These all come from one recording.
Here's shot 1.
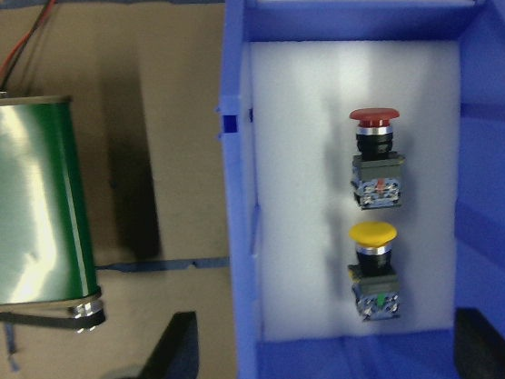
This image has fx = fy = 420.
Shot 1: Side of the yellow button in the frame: right.
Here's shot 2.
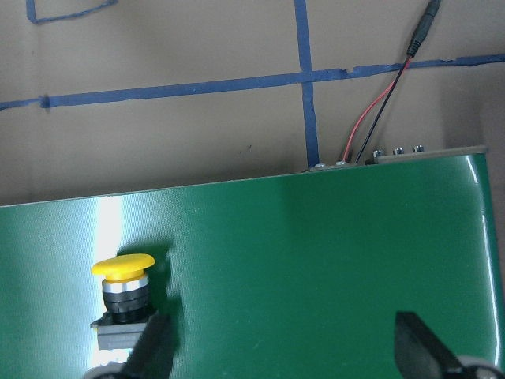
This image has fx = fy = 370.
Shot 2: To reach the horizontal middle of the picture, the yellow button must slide right.
